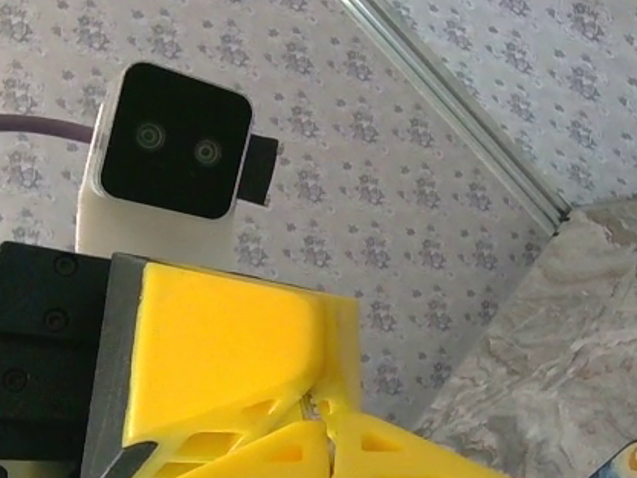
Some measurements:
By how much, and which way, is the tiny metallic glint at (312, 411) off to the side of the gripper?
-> left by 0.3 cm
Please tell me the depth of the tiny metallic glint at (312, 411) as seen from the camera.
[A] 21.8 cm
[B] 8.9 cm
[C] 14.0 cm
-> [B]
